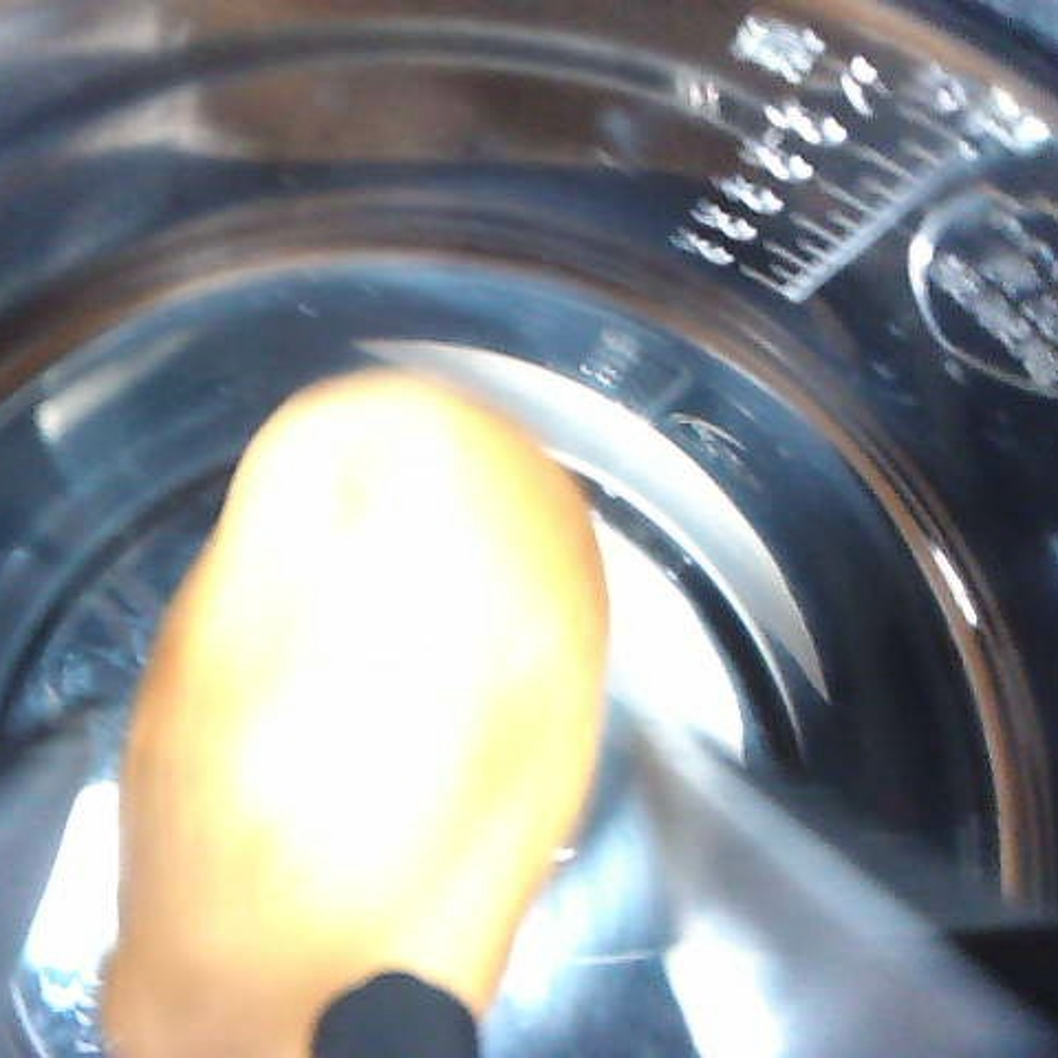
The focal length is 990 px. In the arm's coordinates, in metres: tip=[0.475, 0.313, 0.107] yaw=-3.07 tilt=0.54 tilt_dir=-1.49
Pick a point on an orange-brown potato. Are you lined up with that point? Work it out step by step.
Orange-brown potato: at (366, 706)
Where the gripper would land: (391, 764)
Offset right in the picture: about -0.003 m
Offset up in the picture: about 0.007 m
Picture right, in the arm's axes = (cos(yaw), sin(yaw)) = (cos(-3.07), sin(-3.07)) = (-0.997, -0.072)
Picture up, in the arm's axes = (-sin(yaw), cos(yaw)) = (0.072, -0.997)
Move = offset right * picture right + offset up * picture up = -0.003 * (-0.997, -0.072) + 0.007 * (0.072, -0.997) = (0.003, -0.007) m
Target = tip + move = (0.475, 0.313) + (0.003, -0.007) = (0.478, 0.306) m
Distance to move = sqrt(0.003^2 + (-0.007)^2) = 0.008 m
Lined up (within 0.02 m)? 0.008 < 0.02, so yes
